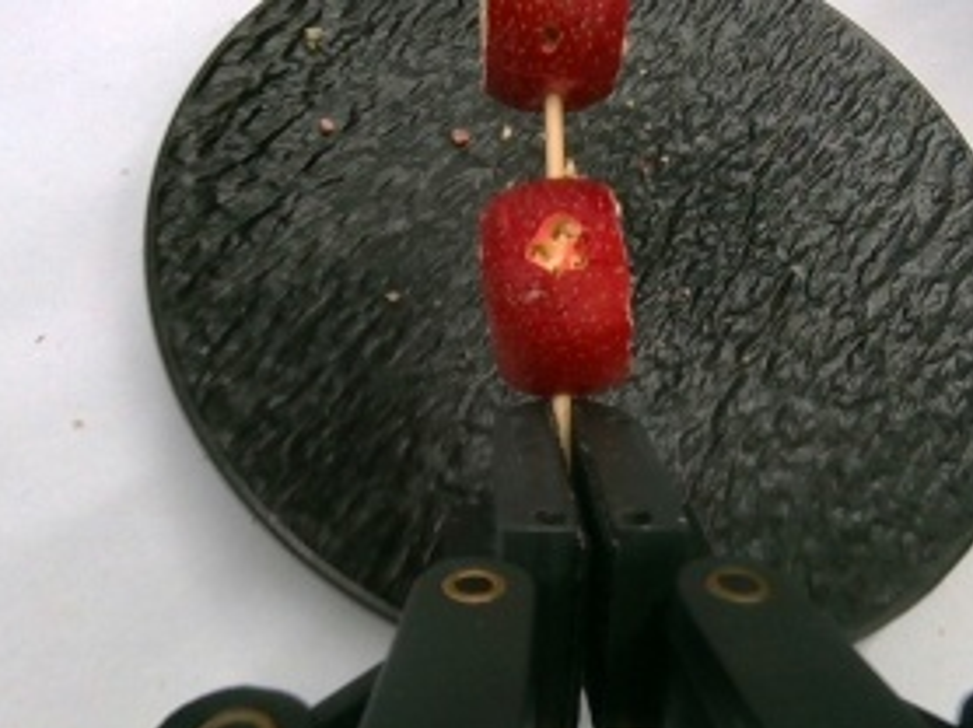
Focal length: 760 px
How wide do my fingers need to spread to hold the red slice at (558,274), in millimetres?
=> about 17 millimeters
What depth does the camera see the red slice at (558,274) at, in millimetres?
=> about 89 millimeters
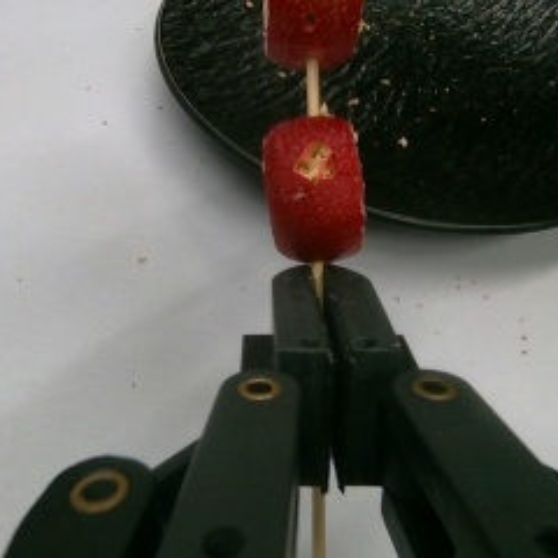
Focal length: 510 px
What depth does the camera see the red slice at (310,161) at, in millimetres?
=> about 84 millimeters
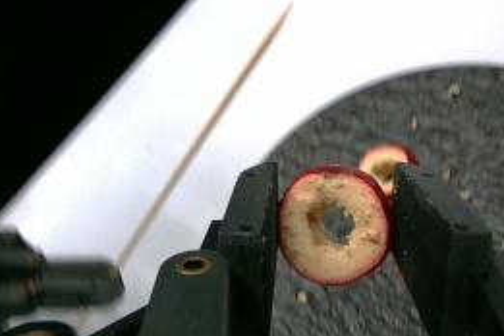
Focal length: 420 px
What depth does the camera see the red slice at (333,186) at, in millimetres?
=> about 84 millimeters
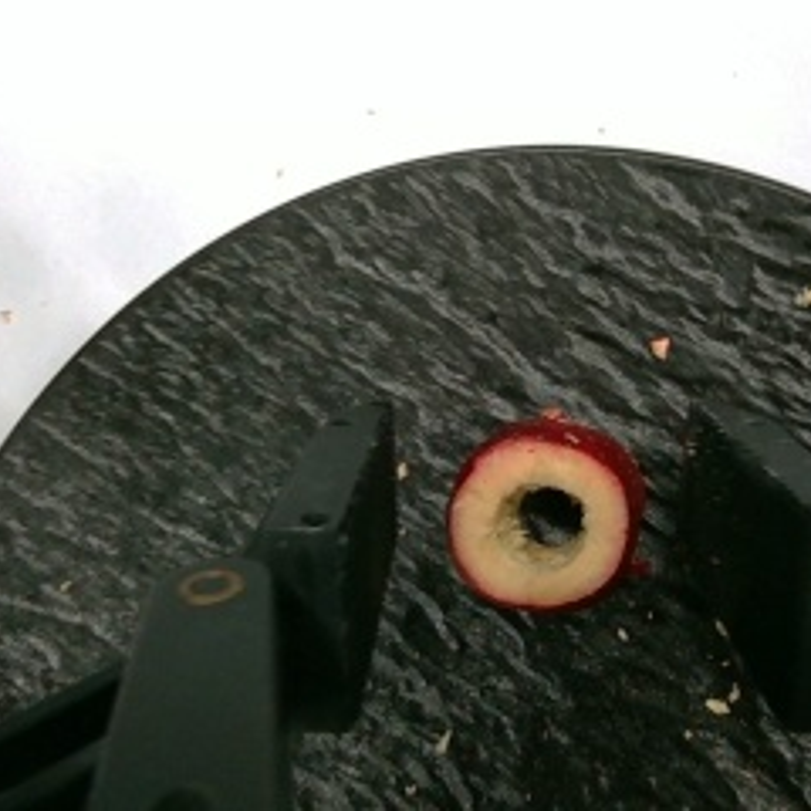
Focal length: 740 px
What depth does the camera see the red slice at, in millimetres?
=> about 112 millimeters
